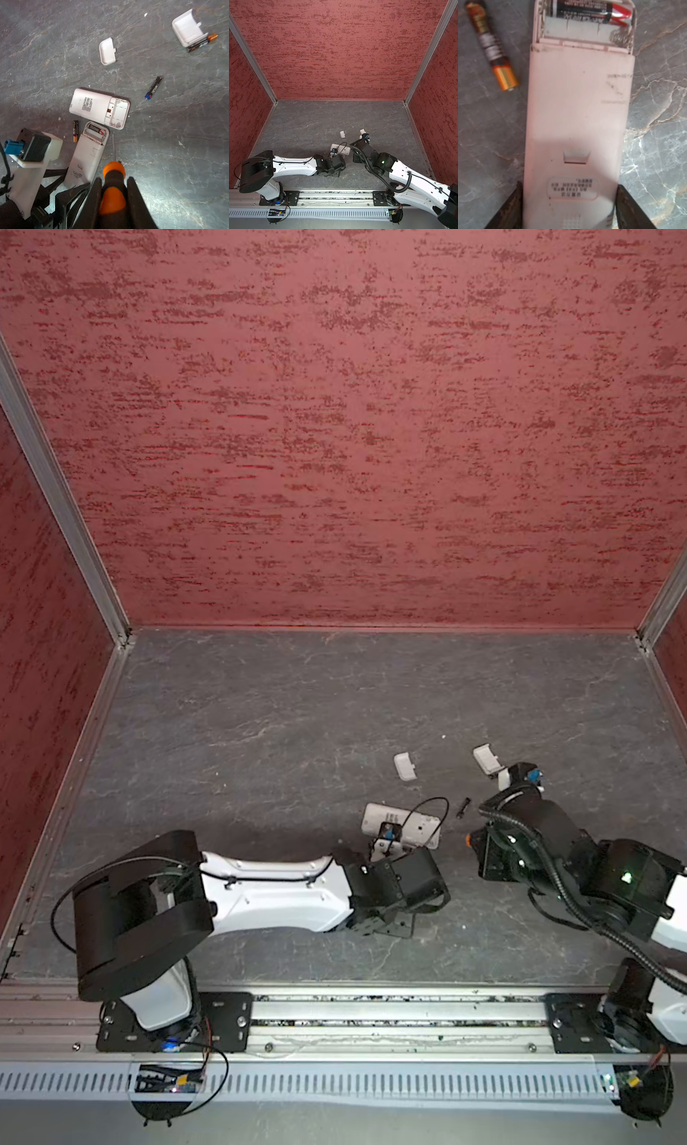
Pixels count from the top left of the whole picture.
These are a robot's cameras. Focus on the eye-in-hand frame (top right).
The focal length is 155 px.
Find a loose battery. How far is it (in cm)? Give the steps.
Pixel: (491, 43)
Opposite edges: (481, 47), (500, 40)
Size in pixels = sqrt((500 - 481)^2 + (47 - 40)^2) = 20 px
Physical size: about 1.0 cm
Distance = focal length * physical size / size in pixels = 155 * 1.0 / 20 = 7.8 cm
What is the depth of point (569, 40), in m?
0.08
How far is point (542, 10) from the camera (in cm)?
7.6
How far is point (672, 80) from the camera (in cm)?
10.2
